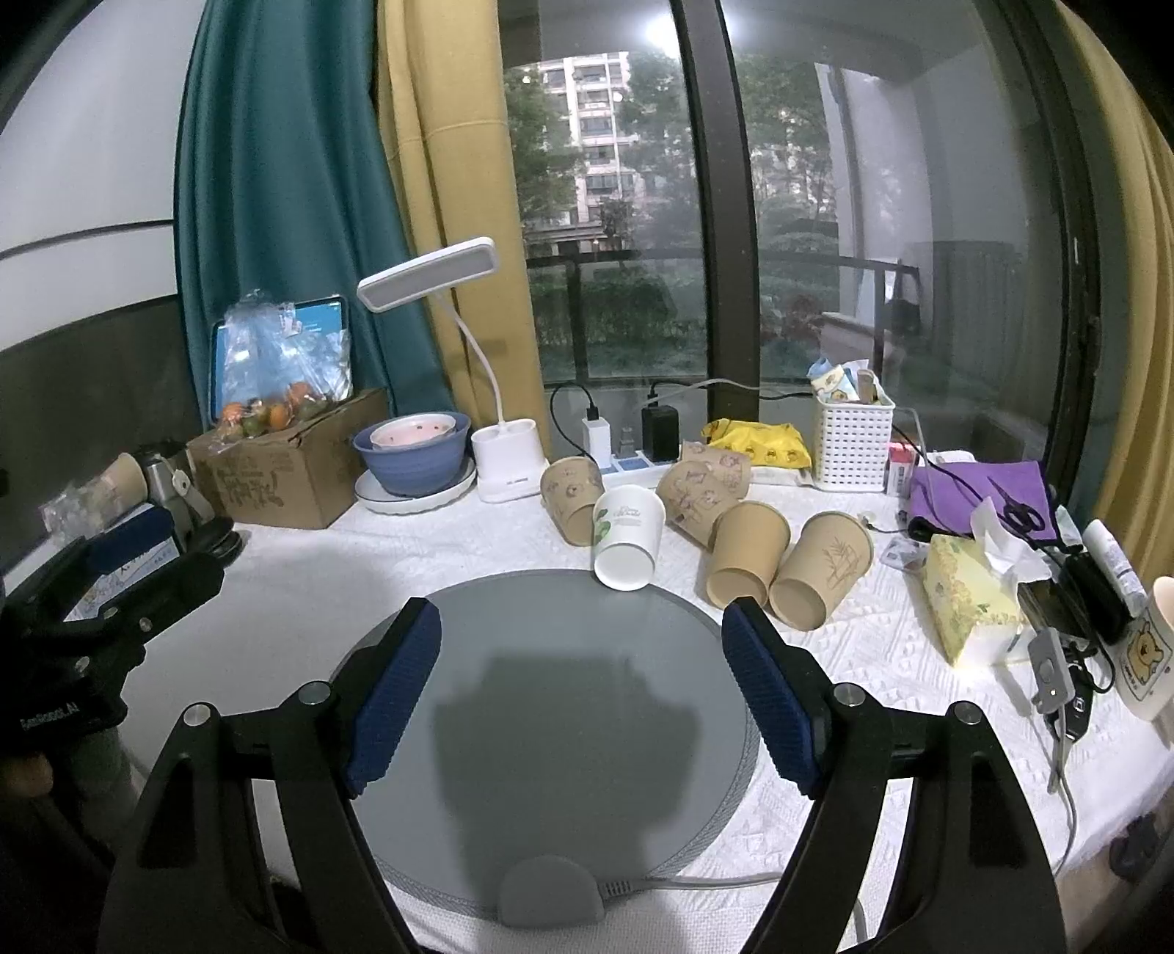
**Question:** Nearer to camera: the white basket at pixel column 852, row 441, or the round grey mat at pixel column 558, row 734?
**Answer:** round grey mat

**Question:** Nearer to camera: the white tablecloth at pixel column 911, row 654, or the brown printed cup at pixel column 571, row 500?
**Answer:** white tablecloth

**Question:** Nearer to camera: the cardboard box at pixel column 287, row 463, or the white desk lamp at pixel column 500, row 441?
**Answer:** cardboard box

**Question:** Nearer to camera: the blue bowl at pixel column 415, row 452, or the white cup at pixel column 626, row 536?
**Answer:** white cup

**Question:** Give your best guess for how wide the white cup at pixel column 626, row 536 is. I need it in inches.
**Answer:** 2.3

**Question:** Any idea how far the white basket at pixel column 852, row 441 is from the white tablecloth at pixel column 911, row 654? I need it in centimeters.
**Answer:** 29.1

